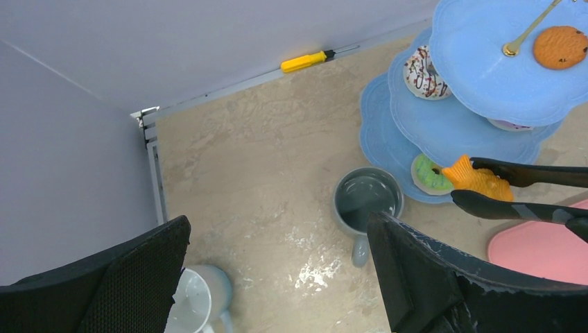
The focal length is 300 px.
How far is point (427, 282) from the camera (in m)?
0.087
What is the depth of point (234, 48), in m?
0.489
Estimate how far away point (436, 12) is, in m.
0.280
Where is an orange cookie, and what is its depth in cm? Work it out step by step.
Location: (560, 46)
Edge pixels: (560, 26), (560, 69)
Span in the image = 69 − 26 = 43 px
True span ≈ 4.0 cm
Depth = focal length × true span / span in the image = 300 × 4.0 / 43 = 27.9 cm
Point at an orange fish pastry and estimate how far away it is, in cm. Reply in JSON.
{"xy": [478, 180], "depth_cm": 23.8}
